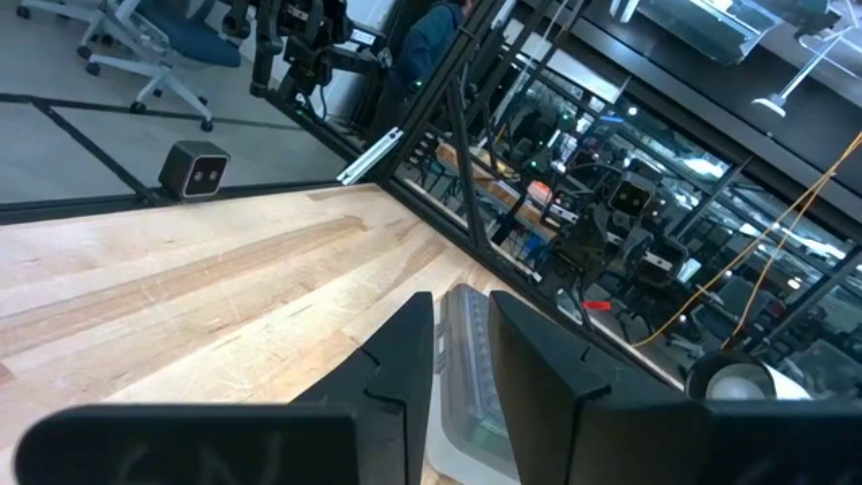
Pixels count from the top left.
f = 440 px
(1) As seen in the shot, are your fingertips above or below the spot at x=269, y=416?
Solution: above
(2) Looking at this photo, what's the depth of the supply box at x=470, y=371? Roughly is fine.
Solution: around 0.35 metres
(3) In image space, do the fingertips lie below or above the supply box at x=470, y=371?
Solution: above
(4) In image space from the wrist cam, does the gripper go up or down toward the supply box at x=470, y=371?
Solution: down
